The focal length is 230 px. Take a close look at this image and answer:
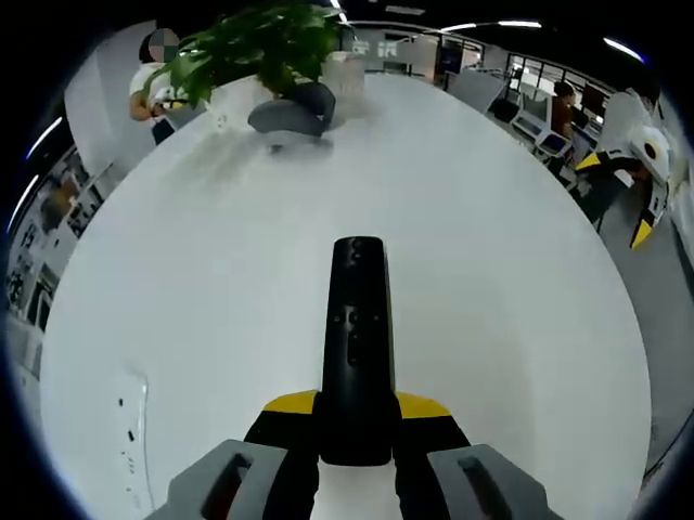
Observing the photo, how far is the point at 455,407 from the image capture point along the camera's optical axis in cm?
12.0

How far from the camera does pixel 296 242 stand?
0.191 metres

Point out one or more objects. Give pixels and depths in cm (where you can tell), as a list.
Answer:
- white table (488,271): 17.5 cm
- long black remote control (356,347): 11.8 cm
- potted green plant (260,49)

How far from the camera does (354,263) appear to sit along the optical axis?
148mm

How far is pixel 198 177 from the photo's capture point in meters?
0.276

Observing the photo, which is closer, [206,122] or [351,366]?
[351,366]

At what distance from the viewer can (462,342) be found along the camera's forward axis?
0.143m

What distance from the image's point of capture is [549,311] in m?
0.152

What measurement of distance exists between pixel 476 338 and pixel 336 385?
0.338ft

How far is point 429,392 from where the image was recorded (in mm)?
126

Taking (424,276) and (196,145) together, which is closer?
(424,276)

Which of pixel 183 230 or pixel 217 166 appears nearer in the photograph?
pixel 183 230

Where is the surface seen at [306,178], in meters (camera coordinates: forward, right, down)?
(0.246, -0.062, -0.118)

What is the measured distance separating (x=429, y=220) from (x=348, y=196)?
8.5cm

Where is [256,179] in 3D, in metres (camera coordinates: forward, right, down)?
(0.252, -0.131, -0.127)

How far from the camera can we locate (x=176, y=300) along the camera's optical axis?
159 mm

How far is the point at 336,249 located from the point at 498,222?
17.5cm

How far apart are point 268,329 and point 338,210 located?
127mm
